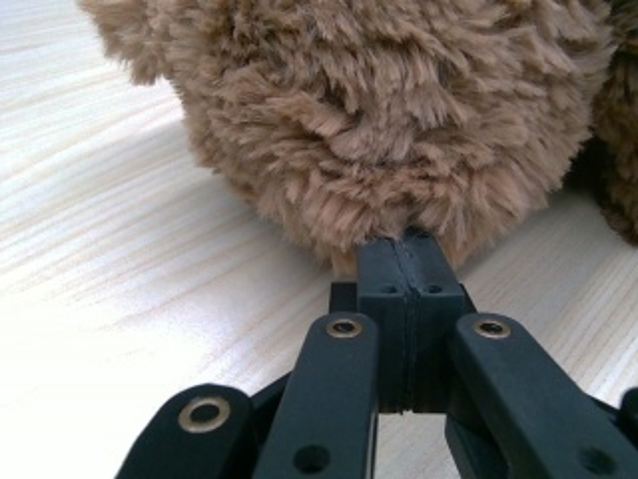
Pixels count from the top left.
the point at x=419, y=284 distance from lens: 8.1 centimeters
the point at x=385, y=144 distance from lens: 9.5 centimeters
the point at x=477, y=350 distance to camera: 6.4 centimeters
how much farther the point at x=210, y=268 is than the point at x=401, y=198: 5.7 centimeters
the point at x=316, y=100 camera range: 9.4 centimeters
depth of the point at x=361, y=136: 9.5 centimeters
